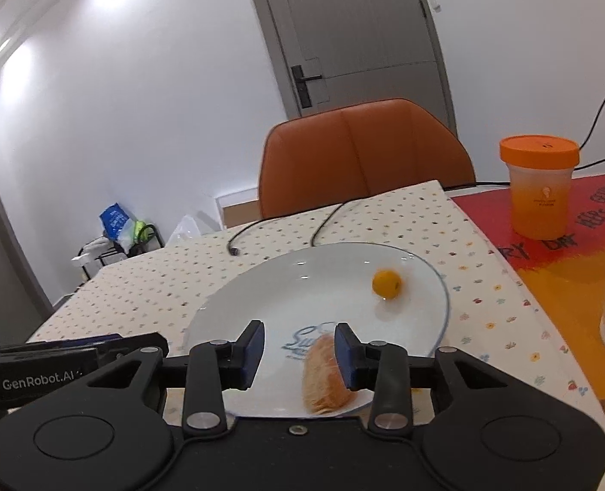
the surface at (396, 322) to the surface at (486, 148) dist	1.37 metres
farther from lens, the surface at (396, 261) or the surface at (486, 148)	the surface at (486, 148)
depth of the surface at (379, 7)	1.29 metres
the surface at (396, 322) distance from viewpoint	0.24 metres
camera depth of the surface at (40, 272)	2.14 metres
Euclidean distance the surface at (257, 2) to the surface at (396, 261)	1.70 metres
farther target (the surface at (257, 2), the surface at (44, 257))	the surface at (44, 257)
